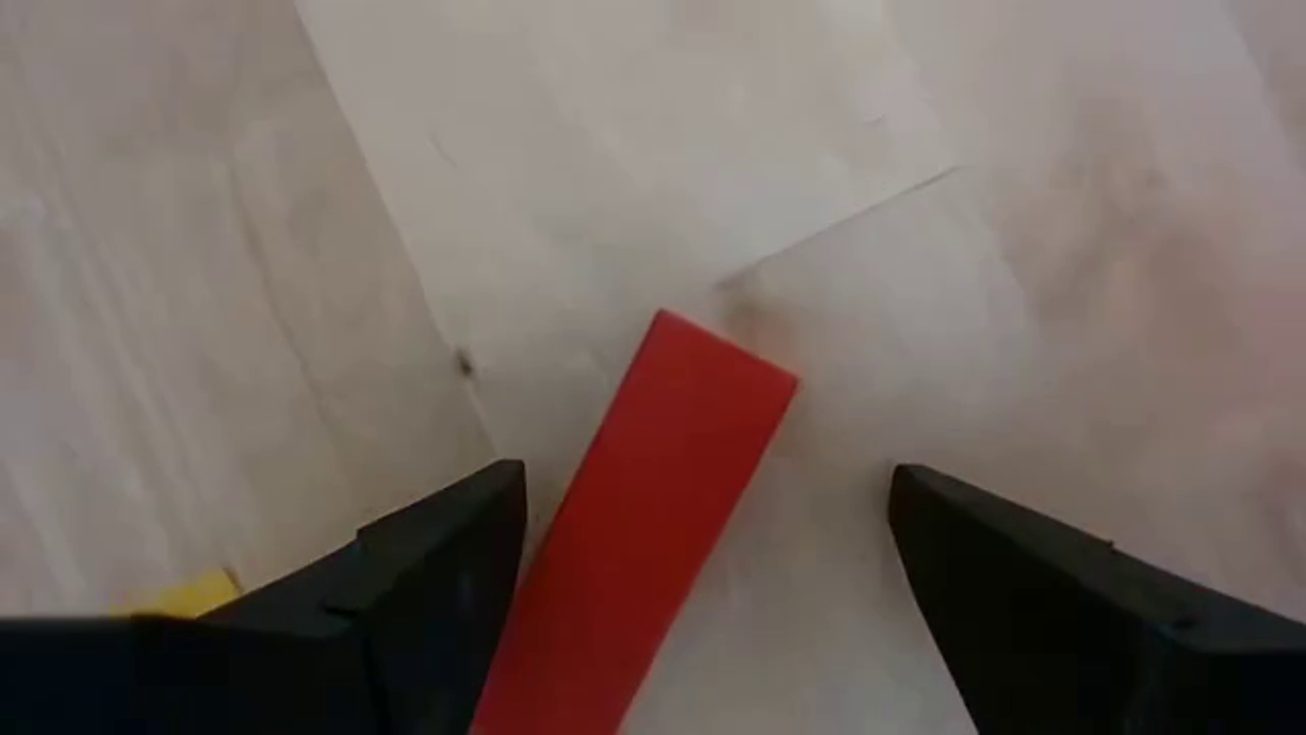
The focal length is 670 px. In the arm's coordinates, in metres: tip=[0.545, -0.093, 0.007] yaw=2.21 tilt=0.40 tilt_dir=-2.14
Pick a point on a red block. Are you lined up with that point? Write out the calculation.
Red block: at (700, 401)
Where the gripper would land: (718, 484)
Offset right in the image ≈ -0.002 m
Offset up in the image ≈ 0.014 m
Image right, in the arm's axes = (cos(yaw), sin(yaw)) = (cos(2.21), sin(2.21)) = (-0.597, 0.803)
Image up, in the arm's axes = (-sin(yaw), cos(yaw)) = (-0.803, -0.597)
Move = offset right × image right + offset up × image up = -0.002 × (-0.597, 0.803) + 0.014 × (-0.803, -0.597) = (-0.010, -0.010) m
Target = tip + move = (0.545, -0.093) + (-0.010, -0.010) = (0.535, -0.103) m
Length of the move = √((-0.010)² + (-0.010)²) = 0.014 m
Lined up (within 0.02 m)? 0.014 < 0.02, so yes
